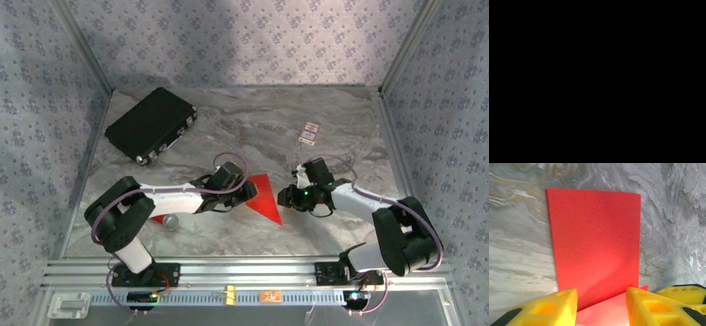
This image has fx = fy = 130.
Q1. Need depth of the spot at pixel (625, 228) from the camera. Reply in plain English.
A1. The z-distance from the camera to the spot at pixel (625, 228) is 14.0 cm.

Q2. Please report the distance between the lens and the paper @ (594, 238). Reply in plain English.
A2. In this image, the depth of the paper @ (594, 238) is roughly 11.7 cm.

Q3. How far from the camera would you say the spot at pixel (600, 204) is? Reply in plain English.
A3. The camera is separated from the spot at pixel (600, 204) by 11.6 cm.

